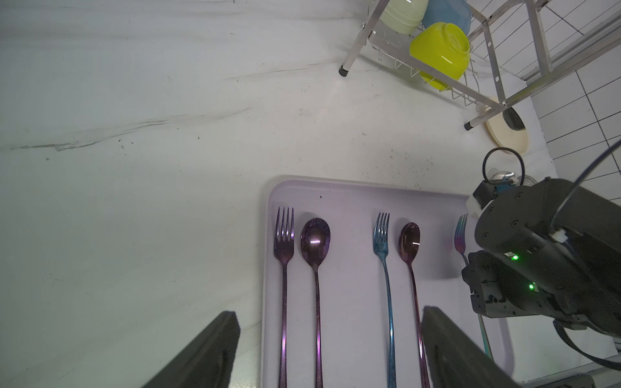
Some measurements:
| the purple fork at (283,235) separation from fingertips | 17 centimetres. |
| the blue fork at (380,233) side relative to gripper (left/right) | Right. |
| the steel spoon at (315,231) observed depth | 26 centimetres. |
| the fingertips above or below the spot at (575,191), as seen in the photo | Below. |
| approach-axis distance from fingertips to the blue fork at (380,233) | 19 centimetres. |
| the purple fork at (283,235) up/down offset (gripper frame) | Down: 7 centimetres. |
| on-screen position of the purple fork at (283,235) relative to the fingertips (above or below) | Above. |
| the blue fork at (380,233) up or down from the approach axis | Down. |
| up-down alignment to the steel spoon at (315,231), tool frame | Down: 7 centimetres. |
